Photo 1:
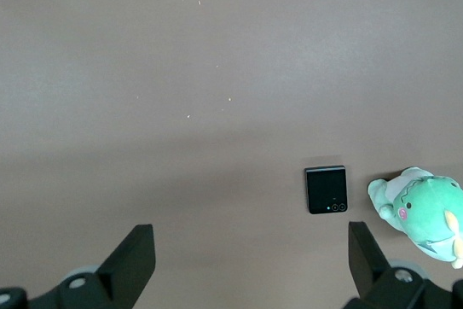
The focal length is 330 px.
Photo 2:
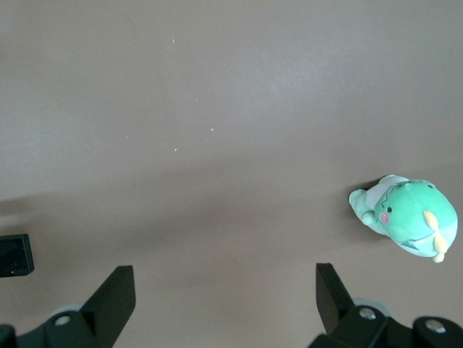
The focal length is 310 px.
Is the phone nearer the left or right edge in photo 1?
right

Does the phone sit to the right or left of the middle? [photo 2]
left

